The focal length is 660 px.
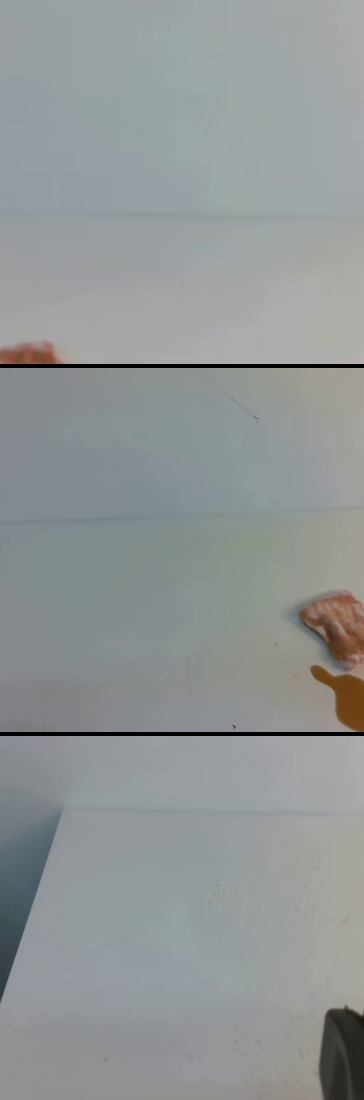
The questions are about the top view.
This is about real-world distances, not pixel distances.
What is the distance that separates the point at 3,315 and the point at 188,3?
1.058 feet

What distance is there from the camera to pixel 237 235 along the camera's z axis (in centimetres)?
61.5

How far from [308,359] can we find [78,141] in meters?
0.306

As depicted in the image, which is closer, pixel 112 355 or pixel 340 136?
pixel 112 355

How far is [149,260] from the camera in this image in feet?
1.840

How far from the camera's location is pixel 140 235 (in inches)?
23.93

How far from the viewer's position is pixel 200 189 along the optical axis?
2.164 feet

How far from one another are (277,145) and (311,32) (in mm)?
114

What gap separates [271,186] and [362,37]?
0.169 m

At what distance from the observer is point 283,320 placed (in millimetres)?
482

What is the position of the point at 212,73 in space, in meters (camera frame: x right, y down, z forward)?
(0.029, -0.103, 0.623)

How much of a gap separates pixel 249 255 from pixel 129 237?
0.361 feet

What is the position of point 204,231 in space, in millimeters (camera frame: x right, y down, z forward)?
(22, 46, 623)

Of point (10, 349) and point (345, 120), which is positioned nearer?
point (10, 349)

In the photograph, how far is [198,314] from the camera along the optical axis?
48.4 cm

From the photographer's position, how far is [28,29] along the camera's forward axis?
0.591 m

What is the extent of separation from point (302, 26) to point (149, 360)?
0.356m

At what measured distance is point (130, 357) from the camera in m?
0.432

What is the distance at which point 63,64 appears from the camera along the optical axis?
1.985 feet

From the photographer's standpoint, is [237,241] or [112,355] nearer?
[112,355]

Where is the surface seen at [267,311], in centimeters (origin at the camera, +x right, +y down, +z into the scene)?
(6.4, 9.6, 49.2)
